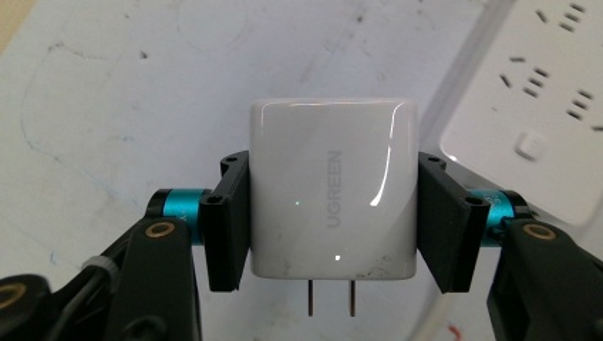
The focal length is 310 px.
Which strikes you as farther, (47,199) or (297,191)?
(47,199)

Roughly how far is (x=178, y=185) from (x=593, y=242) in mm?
256

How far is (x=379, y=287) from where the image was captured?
0.18m

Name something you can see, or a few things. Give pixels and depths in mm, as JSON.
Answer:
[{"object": "white UGREEN charger", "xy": [332, 188], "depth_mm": 91}]

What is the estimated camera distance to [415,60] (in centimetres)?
20.2

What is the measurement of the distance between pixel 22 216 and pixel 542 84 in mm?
327

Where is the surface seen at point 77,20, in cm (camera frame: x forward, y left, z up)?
(21.4, 15.6, 10.5)

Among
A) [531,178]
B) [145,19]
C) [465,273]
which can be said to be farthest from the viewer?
[145,19]

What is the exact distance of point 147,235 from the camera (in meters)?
0.07

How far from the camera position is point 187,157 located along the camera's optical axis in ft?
0.66

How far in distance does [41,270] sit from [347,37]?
25.1 centimetres

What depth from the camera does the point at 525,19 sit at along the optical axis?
172mm

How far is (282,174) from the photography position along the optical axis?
3.68 inches

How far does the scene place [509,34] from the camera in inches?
6.75

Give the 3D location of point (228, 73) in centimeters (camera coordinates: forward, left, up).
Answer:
(20.5, 4.8, 6.5)

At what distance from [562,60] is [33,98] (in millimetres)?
330

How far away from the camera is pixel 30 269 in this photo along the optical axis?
19.7 centimetres

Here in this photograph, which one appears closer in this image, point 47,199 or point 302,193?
point 302,193
